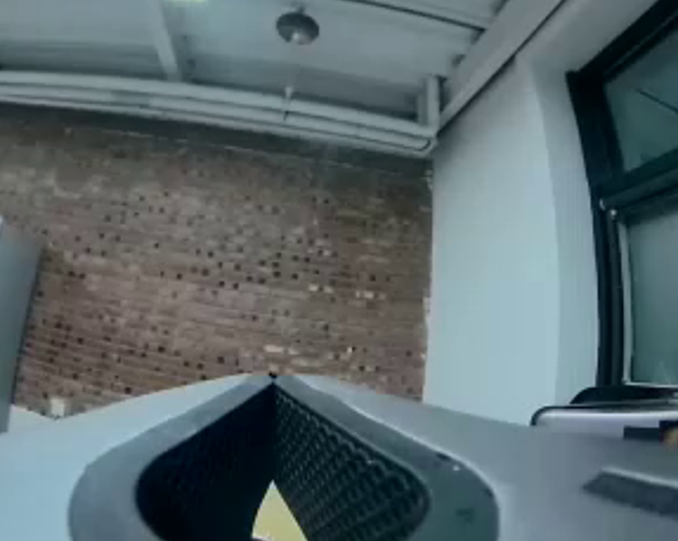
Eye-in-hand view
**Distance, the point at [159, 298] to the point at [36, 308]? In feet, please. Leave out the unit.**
2.7

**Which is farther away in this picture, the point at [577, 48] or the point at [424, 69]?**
point at [424, 69]

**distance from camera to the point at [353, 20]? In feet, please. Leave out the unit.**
5.4

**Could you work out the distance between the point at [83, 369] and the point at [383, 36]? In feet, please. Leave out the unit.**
8.8

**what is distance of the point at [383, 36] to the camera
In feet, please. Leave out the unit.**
5.8

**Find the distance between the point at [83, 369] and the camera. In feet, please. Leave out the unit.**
6.0

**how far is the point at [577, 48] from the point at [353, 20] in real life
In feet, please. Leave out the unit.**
3.8

